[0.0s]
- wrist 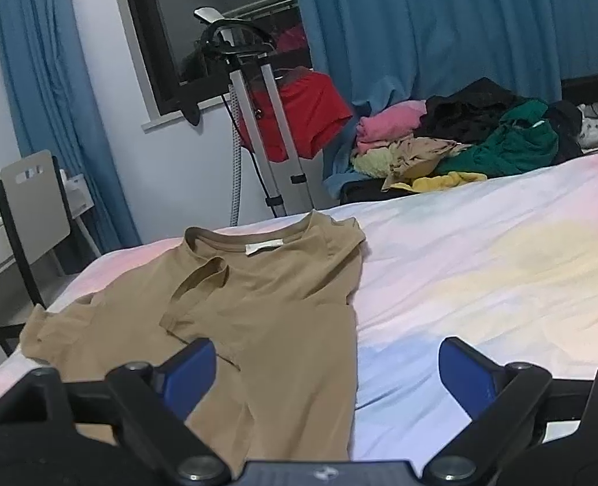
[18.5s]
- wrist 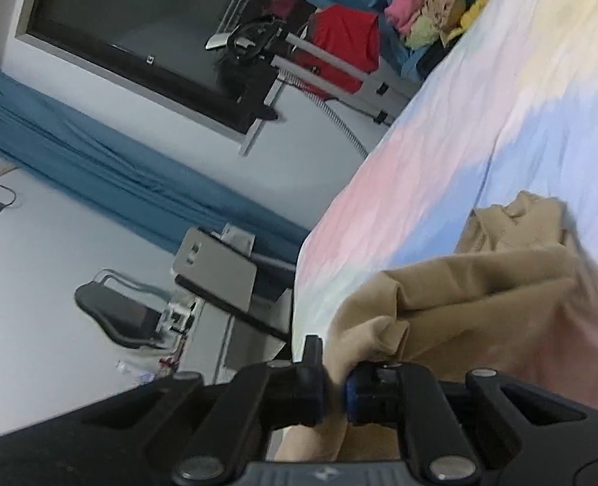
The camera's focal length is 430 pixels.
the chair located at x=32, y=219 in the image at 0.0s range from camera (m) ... 1.27
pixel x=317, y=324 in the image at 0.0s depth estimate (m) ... 0.40
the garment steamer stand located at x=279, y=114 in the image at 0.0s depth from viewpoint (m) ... 1.30
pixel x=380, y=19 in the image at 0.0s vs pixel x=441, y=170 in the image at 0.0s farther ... pixel x=380, y=19 in the image at 0.0s
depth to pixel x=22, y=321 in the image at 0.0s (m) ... 1.29
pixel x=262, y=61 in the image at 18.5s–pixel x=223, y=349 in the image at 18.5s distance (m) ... 1.02
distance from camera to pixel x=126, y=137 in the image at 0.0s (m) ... 1.81
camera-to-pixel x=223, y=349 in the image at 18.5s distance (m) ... 1.56
